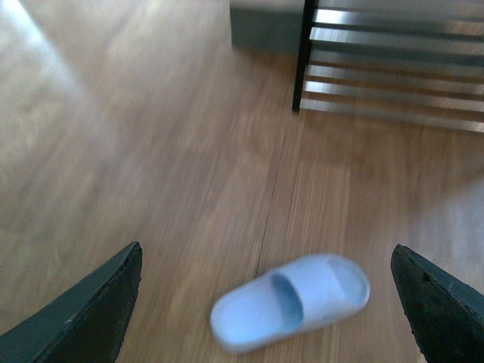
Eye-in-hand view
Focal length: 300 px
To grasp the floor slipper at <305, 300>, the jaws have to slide right.
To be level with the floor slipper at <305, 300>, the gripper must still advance 20 cm.
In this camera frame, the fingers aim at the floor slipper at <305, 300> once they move down.
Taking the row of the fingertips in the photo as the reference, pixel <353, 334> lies below it.
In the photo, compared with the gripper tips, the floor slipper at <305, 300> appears lower.
